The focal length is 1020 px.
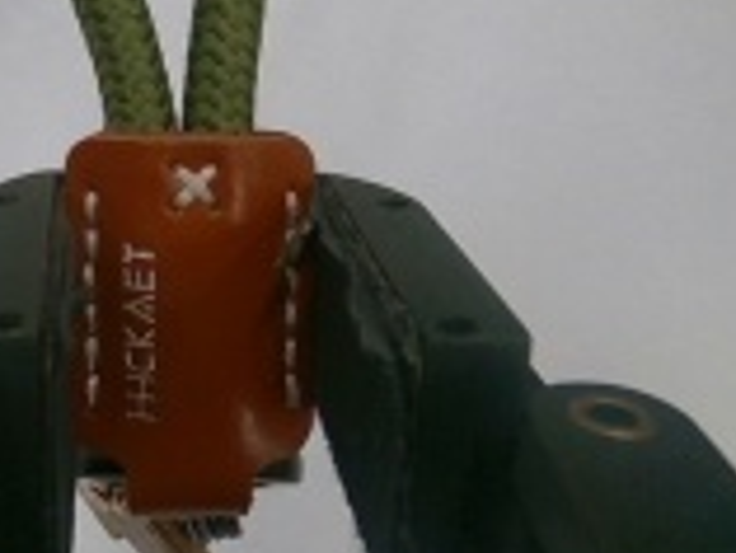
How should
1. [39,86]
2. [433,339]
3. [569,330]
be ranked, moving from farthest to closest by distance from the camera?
[569,330] → [39,86] → [433,339]

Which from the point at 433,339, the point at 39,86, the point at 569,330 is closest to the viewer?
the point at 433,339

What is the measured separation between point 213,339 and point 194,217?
1.1 cm

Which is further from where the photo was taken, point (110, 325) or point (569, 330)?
point (569, 330)

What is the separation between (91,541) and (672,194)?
0.193 meters

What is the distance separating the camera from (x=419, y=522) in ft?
0.270

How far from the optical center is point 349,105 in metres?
0.286

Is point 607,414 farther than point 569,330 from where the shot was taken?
No

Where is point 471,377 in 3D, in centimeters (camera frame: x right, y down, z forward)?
(0.7, 0.7, 7.9)

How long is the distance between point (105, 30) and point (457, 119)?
0.209m

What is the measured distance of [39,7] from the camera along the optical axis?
0.257 m

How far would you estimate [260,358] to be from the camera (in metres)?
0.096

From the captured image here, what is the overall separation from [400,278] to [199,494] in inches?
1.13

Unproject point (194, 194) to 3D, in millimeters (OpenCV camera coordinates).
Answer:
(-16, -7, 92)

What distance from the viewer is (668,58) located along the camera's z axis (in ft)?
1.087

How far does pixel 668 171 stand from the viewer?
1.053 ft

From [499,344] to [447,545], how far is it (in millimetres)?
17

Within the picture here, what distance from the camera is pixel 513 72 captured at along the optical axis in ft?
1.013

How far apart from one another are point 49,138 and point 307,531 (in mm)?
117

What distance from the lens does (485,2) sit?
311 millimetres

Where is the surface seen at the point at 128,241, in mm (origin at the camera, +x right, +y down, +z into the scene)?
(-22, -3, 91)

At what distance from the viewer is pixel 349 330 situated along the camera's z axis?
8.9cm

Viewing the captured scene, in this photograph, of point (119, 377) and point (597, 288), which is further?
point (597, 288)
